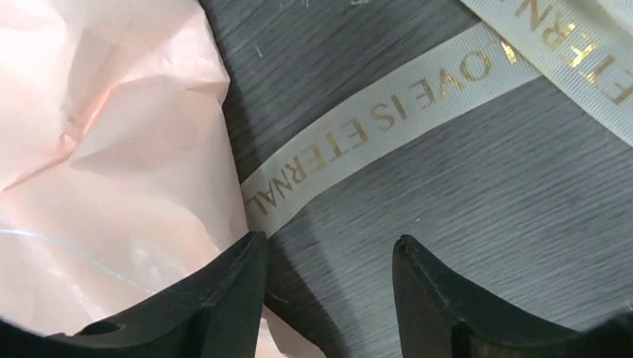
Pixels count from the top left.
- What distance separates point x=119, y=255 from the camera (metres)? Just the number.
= 0.167
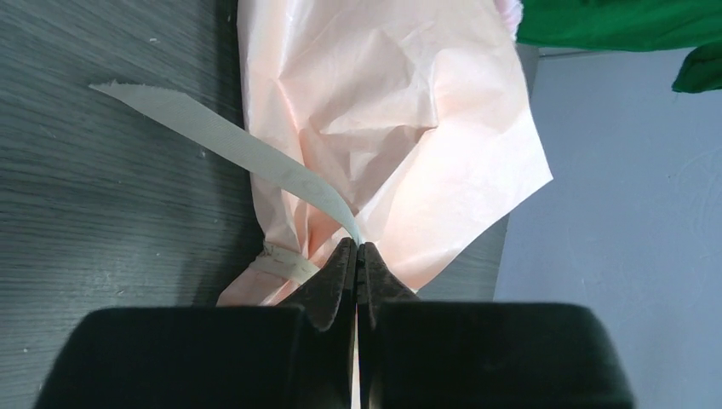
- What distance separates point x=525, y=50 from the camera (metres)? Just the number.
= 0.616
